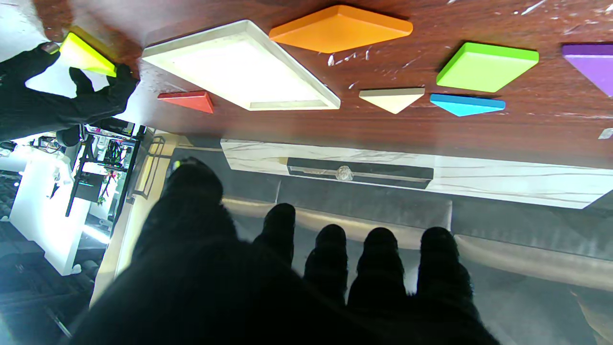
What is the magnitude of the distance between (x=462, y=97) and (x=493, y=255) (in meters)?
0.395

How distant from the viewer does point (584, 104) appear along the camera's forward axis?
0.226 meters

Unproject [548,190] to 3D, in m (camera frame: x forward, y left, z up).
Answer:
(0.463, -0.428, -0.040)

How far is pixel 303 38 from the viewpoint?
0.189m

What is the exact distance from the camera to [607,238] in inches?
16.95

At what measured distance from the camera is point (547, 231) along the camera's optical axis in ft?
1.535

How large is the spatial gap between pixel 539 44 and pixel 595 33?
1.01 inches

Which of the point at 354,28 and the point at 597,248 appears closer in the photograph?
the point at 354,28

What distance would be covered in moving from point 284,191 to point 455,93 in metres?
0.538

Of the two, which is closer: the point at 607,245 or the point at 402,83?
the point at 402,83

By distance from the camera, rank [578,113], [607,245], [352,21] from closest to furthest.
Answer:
1. [352,21]
2. [578,113]
3. [607,245]

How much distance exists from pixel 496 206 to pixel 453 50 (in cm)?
44.6

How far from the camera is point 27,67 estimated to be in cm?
27.0

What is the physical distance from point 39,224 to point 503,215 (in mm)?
4507

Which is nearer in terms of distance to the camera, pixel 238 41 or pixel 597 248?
pixel 238 41

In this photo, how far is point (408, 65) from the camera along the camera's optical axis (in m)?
0.215

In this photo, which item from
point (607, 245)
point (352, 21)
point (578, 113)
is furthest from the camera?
point (607, 245)

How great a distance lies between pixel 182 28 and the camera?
0.213 m

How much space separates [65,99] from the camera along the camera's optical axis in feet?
0.974

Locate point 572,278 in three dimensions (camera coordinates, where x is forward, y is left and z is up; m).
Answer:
(0.441, -0.453, -0.190)

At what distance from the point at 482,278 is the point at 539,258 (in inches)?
3.99

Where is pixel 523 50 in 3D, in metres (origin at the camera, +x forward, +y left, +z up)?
(0.170, -0.141, 0.078)

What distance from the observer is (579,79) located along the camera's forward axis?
0.629ft
